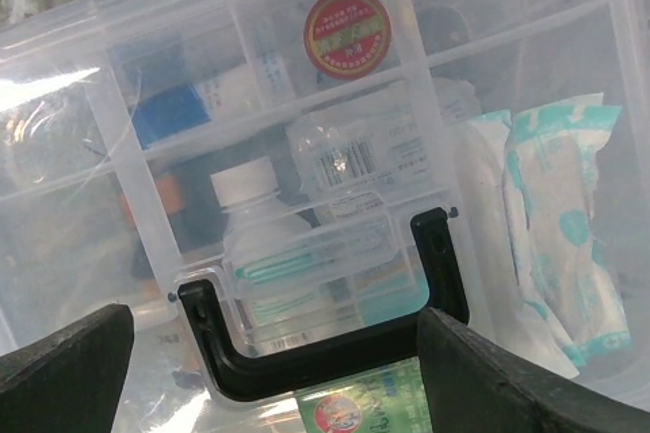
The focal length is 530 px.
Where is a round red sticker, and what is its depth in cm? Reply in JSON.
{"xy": [348, 33], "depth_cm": 14.2}
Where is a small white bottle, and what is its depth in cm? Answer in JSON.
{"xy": [283, 317], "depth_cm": 15.5}
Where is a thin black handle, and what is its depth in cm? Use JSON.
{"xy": [240, 378], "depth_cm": 15.7}
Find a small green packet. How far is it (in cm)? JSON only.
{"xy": [373, 409], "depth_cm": 16.6}
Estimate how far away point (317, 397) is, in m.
0.17
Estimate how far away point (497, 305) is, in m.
0.15
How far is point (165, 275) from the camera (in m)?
0.15
